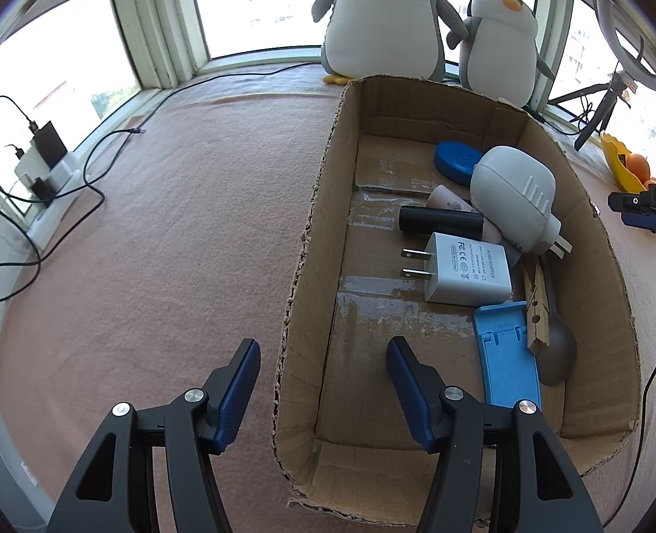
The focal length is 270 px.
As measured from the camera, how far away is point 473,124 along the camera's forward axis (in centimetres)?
18.8

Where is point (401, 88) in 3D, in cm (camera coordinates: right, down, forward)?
(6.3, -15.0, 18.0)

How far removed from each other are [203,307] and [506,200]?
0.19m

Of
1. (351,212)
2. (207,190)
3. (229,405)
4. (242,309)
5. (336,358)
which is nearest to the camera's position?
(229,405)

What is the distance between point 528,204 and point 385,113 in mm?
148

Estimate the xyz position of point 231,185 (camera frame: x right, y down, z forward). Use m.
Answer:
(-0.078, -0.067, 0.199)

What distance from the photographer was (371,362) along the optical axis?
0.12 meters

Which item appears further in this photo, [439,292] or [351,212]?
[351,212]

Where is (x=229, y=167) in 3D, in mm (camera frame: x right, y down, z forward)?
(-88, -89, 212)

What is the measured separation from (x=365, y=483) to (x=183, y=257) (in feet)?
0.58

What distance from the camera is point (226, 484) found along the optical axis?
0.09m

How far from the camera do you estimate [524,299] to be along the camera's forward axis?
12.9 centimetres

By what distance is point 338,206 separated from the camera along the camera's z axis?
0.449ft

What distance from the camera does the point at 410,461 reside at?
93mm

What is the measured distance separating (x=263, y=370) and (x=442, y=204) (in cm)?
14.4

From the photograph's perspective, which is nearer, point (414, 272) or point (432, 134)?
point (414, 272)

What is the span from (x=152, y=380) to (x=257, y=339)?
2.95 inches

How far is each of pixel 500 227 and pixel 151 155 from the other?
1.158ft

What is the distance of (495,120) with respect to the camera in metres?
0.17

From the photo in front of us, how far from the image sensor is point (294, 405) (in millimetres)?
75

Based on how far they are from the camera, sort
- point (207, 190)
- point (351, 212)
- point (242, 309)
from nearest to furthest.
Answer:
1. point (242, 309)
2. point (351, 212)
3. point (207, 190)

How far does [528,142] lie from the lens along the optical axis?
16.6cm

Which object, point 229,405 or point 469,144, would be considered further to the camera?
point 469,144
